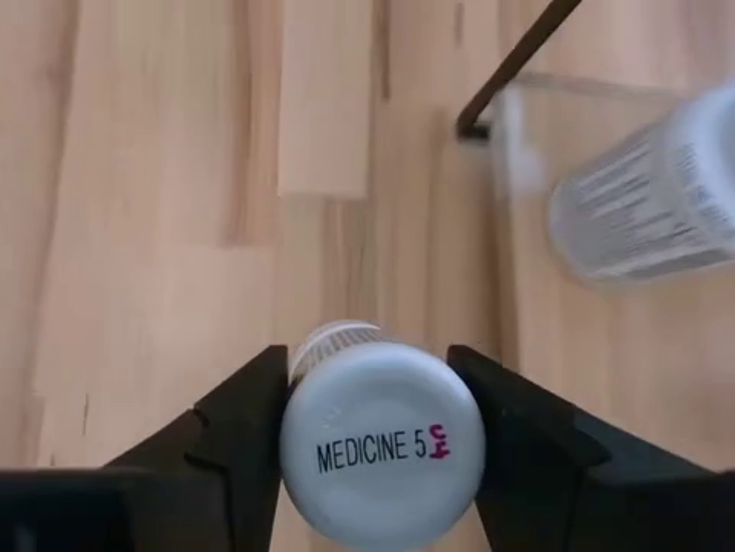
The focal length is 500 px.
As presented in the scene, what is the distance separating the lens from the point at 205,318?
0.203 meters

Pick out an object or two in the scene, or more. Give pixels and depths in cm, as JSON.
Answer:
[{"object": "white bottle", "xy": [377, 445], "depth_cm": 7.9}]

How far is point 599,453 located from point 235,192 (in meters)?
0.187

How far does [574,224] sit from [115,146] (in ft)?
0.624

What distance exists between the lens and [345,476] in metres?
0.078

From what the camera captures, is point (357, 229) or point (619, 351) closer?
point (619, 351)

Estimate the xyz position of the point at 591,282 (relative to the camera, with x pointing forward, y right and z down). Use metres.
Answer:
(0.196, 0.085, 0.003)

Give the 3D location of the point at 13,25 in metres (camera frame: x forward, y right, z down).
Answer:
(0.207, -0.159, -0.112)

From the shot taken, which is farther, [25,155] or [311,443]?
[25,155]

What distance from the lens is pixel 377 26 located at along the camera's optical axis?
0.248 meters

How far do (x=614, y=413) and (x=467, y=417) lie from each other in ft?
0.435

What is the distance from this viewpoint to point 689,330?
0.666ft

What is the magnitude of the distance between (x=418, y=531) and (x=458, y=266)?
163 mm

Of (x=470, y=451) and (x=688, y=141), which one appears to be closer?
(x=470, y=451)

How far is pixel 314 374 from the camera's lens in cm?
8.0

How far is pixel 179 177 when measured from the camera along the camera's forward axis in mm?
212

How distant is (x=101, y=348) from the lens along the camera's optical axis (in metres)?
0.192

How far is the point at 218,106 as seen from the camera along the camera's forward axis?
0.222 metres
